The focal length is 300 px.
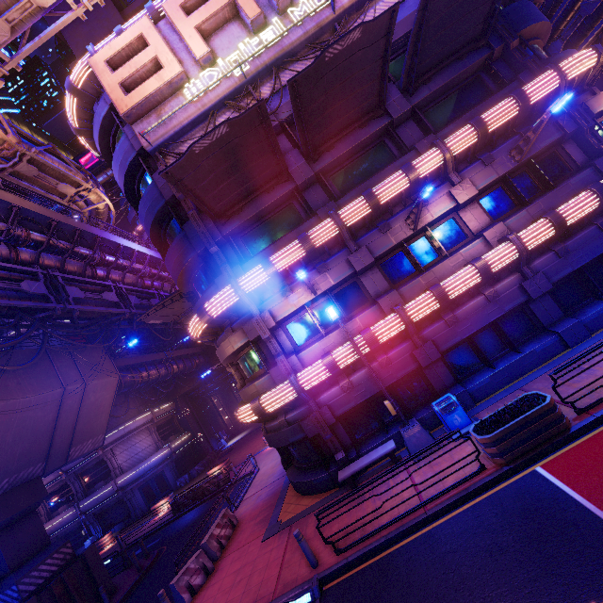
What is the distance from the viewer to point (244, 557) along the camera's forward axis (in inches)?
454

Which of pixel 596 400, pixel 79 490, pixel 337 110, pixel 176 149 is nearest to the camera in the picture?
pixel 596 400

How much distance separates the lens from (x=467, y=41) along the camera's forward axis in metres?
12.7

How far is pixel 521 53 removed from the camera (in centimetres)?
1261

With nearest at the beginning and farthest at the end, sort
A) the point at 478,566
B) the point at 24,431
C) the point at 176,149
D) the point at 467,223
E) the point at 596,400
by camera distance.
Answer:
the point at 478,566 → the point at 596,400 → the point at 467,223 → the point at 176,149 → the point at 24,431

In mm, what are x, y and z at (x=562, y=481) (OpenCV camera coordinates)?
(5884, 4060, 6785)

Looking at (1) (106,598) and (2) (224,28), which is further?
(1) (106,598)

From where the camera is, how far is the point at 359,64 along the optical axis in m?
10.5

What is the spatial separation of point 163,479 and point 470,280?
37355 millimetres

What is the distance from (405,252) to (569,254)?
6.13 metres

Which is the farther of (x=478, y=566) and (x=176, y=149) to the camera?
(x=176, y=149)

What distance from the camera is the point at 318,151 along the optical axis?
13273mm

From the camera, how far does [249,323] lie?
1305 cm

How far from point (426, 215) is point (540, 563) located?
1109cm

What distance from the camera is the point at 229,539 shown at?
542 inches

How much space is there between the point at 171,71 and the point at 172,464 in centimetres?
3734

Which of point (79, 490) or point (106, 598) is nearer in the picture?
point (106, 598)

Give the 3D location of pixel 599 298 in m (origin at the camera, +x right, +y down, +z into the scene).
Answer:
(11.86, -0.13, 11.99)

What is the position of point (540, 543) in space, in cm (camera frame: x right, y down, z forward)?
(464, 470, 586)

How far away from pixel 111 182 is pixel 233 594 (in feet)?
186

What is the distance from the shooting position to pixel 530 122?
495 inches

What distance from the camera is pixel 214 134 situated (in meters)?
9.52

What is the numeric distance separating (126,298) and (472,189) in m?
21.9
